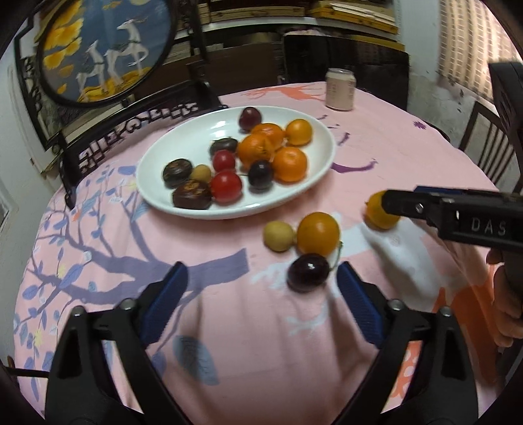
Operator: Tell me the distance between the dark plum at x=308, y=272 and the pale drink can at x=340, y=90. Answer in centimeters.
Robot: ~38.0 centimeters
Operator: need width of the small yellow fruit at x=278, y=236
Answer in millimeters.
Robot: ~26 millimeters
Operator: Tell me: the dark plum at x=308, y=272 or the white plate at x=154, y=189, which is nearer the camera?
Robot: The dark plum
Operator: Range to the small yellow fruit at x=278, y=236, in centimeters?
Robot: ~15.3 centimeters
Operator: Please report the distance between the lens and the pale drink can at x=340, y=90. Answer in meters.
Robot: ~0.341 meters
